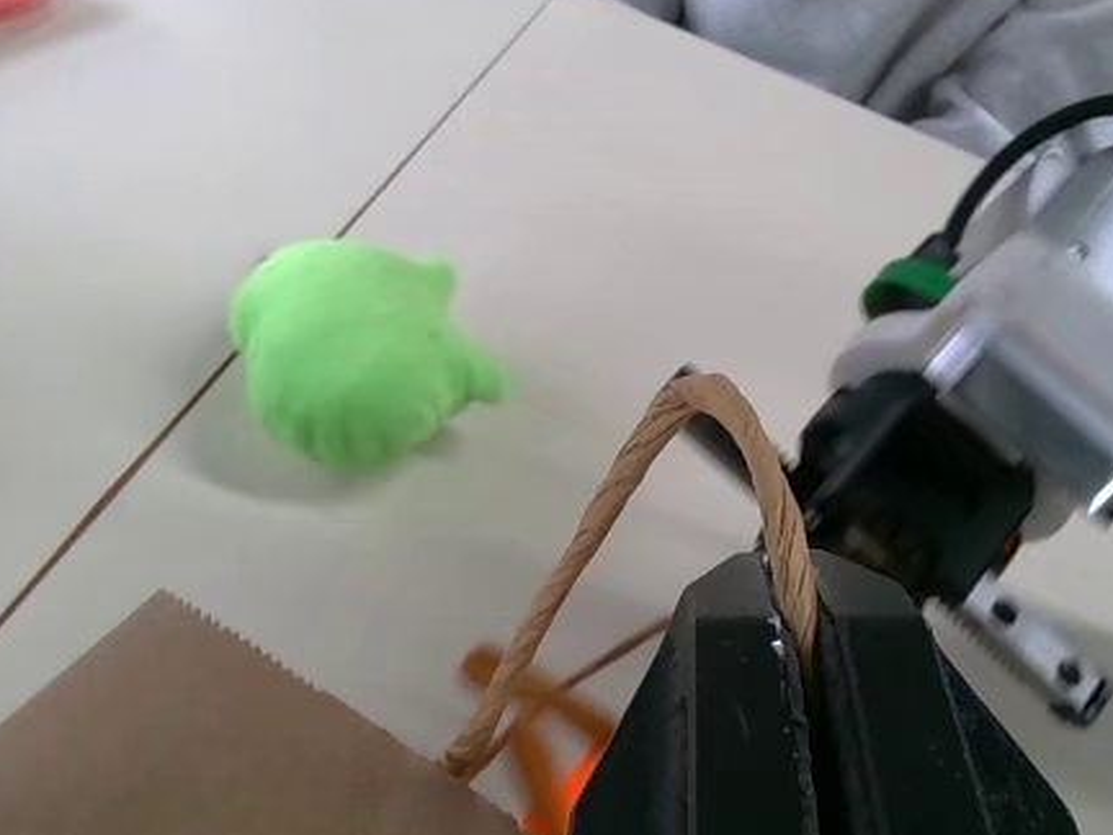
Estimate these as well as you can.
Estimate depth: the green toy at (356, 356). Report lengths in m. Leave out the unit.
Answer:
0.322
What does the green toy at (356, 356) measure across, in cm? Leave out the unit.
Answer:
7.6
